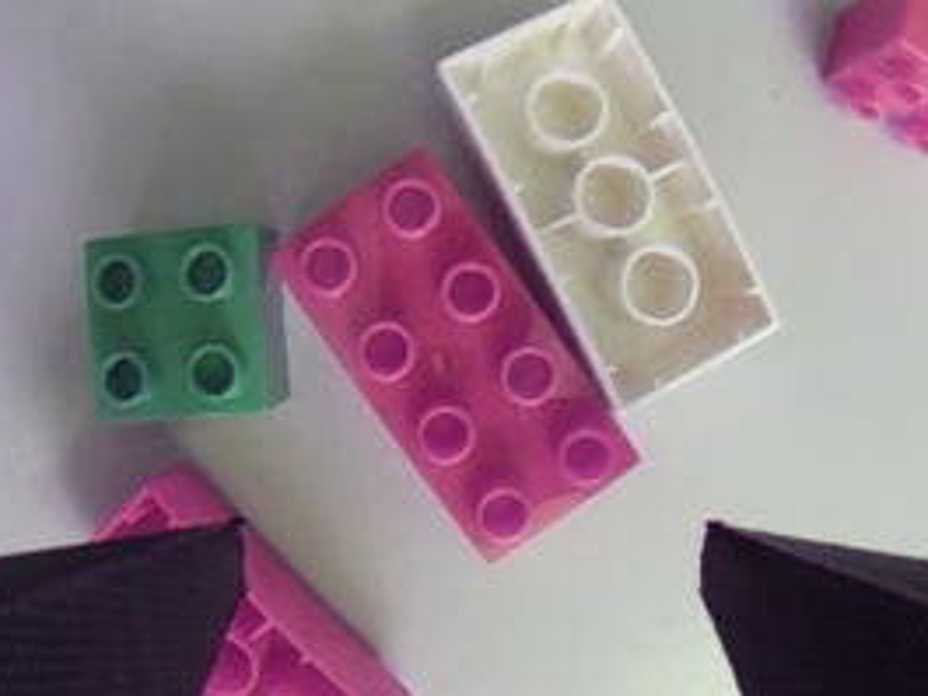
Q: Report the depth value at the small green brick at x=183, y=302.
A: around 0.125 m
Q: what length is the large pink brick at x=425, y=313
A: around 0.061 m
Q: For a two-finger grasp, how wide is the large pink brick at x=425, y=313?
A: around 0.030 m
